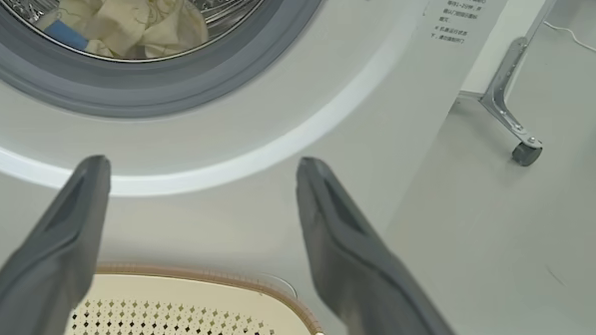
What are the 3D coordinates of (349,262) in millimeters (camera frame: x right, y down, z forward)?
(8, 15, 85)

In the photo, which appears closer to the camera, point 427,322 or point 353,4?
point 427,322

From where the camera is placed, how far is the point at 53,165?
0.435 m

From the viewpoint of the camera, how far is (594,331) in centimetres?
87.2

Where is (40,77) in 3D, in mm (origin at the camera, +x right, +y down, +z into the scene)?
(-215, -74, 379)

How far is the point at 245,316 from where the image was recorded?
541 millimetres

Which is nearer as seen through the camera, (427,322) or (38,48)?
(427,322)

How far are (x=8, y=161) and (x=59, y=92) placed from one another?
8.5cm

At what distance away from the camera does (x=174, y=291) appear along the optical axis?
513mm

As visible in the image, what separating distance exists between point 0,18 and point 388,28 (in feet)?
1.054

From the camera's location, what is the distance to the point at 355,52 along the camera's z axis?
16.16 inches

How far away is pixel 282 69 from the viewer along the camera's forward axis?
1.367ft

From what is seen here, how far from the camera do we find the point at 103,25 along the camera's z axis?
45.1cm

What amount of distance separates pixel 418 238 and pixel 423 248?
0.023m

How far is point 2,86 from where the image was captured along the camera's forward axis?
14.81 inches

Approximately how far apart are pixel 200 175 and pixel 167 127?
0.058 m

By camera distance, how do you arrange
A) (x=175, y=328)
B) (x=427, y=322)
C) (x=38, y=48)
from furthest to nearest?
(x=175, y=328) > (x=38, y=48) > (x=427, y=322)

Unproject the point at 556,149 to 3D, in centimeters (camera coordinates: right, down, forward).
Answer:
(62.6, -5.1, 133.7)

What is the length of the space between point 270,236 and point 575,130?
122.0 cm

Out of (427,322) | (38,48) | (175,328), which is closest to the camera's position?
(427,322)

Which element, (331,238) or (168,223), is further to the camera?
(168,223)

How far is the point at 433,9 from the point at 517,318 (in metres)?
0.611

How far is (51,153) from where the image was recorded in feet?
1.401
